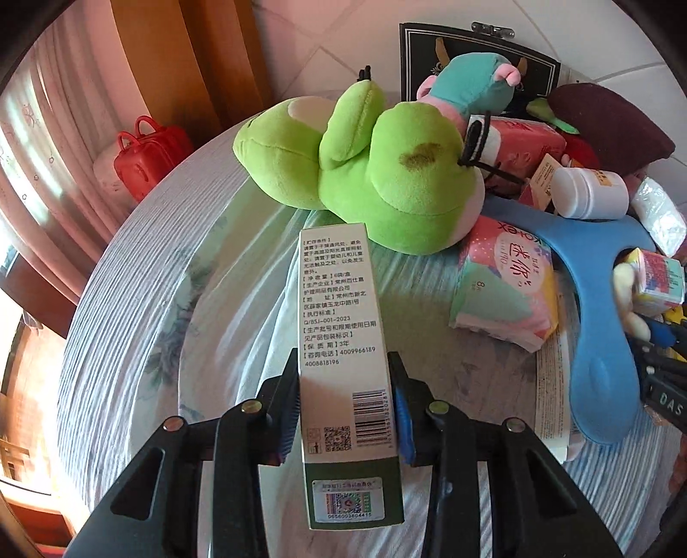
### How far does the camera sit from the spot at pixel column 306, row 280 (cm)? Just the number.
12.2

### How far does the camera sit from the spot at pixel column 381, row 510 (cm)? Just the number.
6.6

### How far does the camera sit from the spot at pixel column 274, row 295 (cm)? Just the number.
19.9

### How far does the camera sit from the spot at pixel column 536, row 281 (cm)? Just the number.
13.5

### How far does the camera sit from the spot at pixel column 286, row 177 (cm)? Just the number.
17.8

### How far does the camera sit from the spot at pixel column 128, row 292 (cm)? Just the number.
22.7

